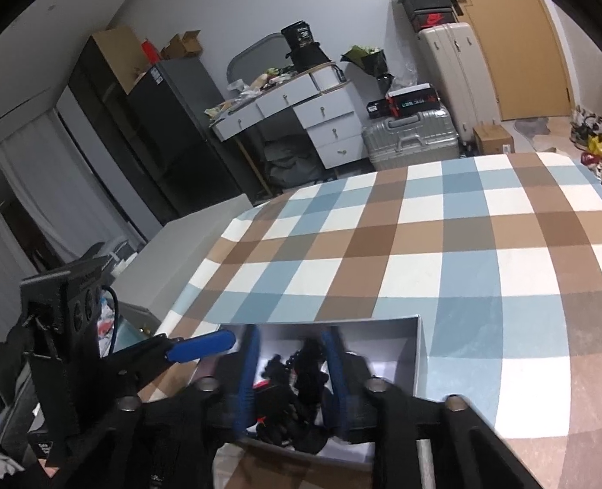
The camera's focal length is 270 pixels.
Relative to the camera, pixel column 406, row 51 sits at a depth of 1.36 m.
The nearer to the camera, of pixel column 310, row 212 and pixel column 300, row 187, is pixel column 310, row 212.
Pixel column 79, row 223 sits 2.39 m from the camera.
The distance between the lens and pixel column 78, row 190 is 2.37 m.
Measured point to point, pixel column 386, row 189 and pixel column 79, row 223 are 3.43 m apart.
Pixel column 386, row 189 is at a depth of 0.43 m.
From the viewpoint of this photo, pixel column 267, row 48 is 1.55 m away.
